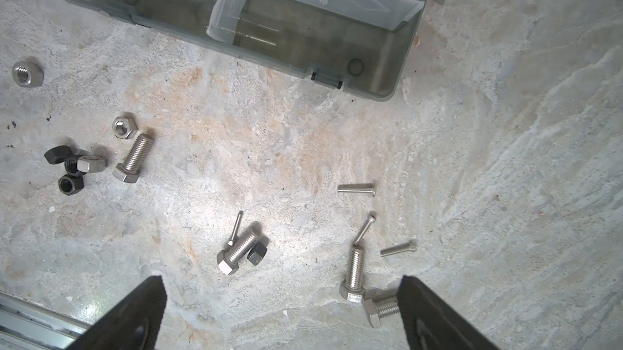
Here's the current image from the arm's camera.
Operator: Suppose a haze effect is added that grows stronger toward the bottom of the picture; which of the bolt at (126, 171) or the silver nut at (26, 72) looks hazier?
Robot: The bolt
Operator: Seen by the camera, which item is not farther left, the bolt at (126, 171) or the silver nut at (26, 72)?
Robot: The bolt
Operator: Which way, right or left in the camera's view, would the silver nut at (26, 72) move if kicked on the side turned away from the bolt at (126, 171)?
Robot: Right
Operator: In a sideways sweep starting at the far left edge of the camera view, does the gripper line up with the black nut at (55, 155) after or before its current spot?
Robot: Before
